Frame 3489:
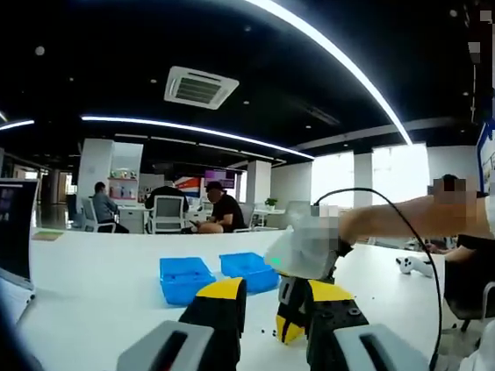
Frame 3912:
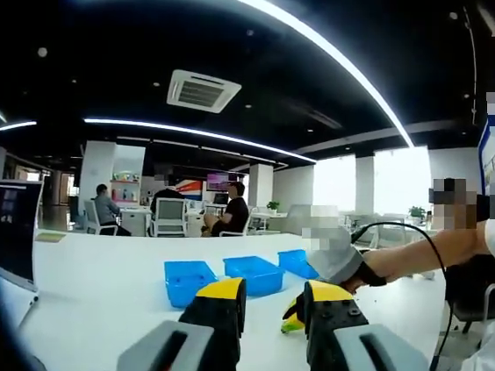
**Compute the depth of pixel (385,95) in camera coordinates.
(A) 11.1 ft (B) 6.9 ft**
B

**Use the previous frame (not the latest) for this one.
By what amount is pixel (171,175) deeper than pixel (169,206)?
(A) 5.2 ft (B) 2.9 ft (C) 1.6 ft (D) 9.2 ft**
D

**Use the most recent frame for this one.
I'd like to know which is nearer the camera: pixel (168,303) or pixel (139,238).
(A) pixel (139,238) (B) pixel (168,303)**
B

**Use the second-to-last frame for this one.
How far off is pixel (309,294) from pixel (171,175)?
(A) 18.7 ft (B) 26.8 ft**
A

